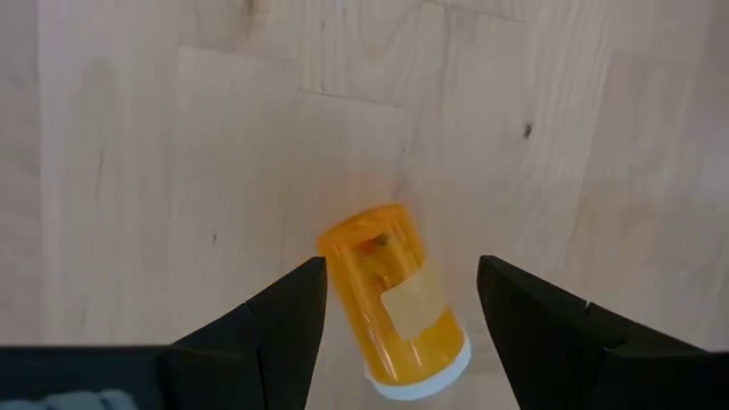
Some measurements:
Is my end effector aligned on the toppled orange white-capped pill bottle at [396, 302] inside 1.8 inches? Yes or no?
yes
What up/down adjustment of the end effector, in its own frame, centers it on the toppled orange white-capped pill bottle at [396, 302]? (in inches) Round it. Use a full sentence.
For the arm to point straight at the toppled orange white-capped pill bottle at [396, 302], its up/down shift in the gripper's frame is 1 inch down.
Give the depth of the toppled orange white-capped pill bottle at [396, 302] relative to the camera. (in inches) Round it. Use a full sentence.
The camera sees the toppled orange white-capped pill bottle at [396, 302] at a depth of 5 inches.
